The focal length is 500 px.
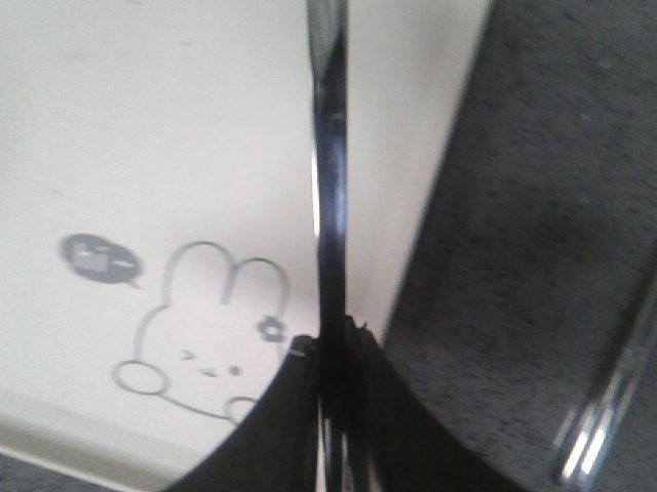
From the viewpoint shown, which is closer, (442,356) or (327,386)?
(327,386)

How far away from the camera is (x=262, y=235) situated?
0.656 ft

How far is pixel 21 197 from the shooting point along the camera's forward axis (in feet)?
0.648

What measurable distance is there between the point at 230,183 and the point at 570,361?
0.155 meters

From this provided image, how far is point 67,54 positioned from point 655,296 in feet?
0.812

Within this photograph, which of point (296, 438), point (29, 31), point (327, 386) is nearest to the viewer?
point (296, 438)

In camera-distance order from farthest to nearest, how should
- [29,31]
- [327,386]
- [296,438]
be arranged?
[29,31]
[327,386]
[296,438]

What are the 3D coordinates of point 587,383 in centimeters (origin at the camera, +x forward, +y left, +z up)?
(20.9, -10.8, -6.2)

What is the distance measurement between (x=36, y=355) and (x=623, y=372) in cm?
23.9

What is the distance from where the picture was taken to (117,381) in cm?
20.8

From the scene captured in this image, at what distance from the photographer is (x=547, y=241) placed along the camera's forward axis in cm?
20.2

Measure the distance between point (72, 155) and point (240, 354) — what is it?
10.2 cm

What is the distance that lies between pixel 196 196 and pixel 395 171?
0.078 m

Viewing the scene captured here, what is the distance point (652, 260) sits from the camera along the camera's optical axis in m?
0.203

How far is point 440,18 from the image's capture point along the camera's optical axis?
0.622 ft

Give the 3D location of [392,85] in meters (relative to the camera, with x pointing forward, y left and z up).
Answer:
(0.193, -0.026, 0.057)

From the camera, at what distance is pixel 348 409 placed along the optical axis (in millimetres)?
103

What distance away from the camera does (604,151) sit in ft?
0.649

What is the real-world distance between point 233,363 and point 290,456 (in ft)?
0.473

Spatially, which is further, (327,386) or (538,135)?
(538,135)

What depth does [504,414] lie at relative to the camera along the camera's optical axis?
0.693 feet

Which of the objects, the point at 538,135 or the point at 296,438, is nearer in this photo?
the point at 296,438

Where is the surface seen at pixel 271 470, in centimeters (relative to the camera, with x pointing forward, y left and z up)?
(6.5, 0.7, -3.0)
